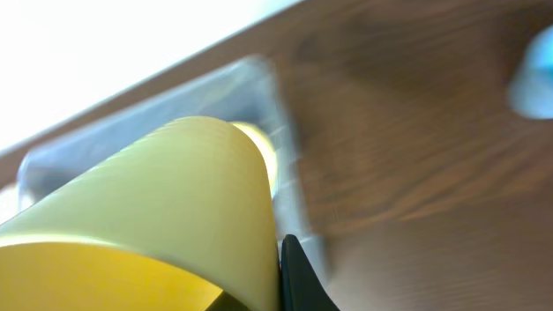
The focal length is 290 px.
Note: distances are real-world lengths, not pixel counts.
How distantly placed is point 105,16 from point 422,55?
0.426 meters

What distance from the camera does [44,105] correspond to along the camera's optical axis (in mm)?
526

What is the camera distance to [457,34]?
351 mm

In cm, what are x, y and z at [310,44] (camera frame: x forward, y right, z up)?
(42.0, 5.1, 16.4)

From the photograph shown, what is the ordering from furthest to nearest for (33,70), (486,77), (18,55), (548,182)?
(33,70)
(18,55)
(486,77)
(548,182)

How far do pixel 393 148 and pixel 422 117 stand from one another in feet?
0.163

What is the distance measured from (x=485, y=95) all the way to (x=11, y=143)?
890 millimetres

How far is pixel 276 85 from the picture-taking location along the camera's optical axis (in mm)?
428

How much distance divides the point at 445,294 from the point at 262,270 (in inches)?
12.65

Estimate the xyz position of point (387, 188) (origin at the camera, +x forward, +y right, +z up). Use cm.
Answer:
(34.7, 13.4, -4.0)

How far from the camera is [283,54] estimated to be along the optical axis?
43.4cm

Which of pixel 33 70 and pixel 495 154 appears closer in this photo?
pixel 495 154

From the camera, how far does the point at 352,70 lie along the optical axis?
391 millimetres

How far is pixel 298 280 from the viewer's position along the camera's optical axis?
66 mm

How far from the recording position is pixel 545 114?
0.975 ft

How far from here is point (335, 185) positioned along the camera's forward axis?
0.370 meters

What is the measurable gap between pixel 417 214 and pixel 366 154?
9.1 centimetres

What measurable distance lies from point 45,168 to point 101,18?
0.225 metres

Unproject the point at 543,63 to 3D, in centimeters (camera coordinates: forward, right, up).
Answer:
(30.9, 28.7, 9.9)

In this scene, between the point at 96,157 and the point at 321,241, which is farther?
the point at 96,157

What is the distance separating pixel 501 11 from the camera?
0.339 meters

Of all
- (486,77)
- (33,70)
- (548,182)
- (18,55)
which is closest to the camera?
(548,182)
